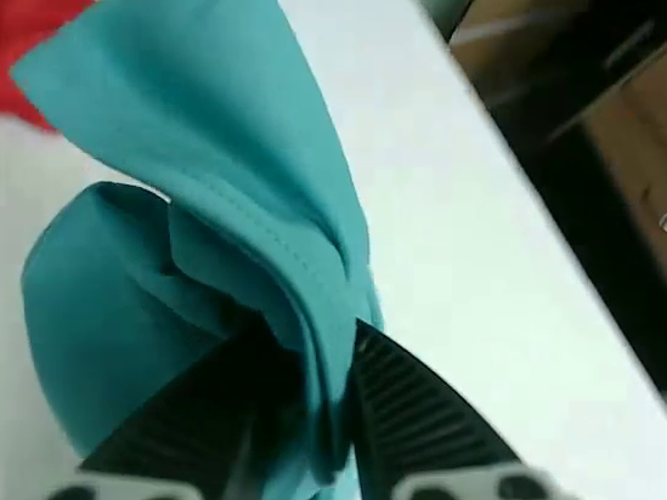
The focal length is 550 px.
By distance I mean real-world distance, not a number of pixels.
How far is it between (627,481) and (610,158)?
3.255 ft

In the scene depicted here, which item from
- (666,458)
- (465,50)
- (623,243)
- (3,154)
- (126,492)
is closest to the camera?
(126,492)

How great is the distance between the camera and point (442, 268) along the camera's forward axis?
41.1cm

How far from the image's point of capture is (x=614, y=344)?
1.440ft

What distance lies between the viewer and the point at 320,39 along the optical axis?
45.1 centimetres

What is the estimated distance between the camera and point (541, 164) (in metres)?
1.18

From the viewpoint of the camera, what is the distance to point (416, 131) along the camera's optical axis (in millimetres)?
450

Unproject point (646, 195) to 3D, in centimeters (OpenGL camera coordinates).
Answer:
(68.0, 11.7, -117.6)

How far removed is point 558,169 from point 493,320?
84.7 centimetres

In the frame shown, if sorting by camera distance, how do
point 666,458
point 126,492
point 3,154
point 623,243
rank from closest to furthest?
point 126,492 < point 3,154 < point 666,458 < point 623,243

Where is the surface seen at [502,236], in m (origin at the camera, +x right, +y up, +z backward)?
(0.137, 0.011, -0.442)

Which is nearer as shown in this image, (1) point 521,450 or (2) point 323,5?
(1) point 521,450

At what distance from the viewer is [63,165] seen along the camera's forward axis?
346mm

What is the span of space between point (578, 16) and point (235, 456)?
1.76m

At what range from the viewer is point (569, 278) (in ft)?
1.47

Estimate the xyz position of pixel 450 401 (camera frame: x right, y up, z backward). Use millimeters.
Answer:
(21, -27, -99)

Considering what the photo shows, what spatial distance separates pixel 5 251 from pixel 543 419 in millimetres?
368

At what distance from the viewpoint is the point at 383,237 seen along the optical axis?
1.327 ft

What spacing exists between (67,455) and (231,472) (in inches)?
10.10

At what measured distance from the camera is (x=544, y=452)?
15.15 inches

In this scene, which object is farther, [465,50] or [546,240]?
[465,50]

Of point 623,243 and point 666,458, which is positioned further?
point 623,243

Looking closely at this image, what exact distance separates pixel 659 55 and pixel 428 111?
0.86 m
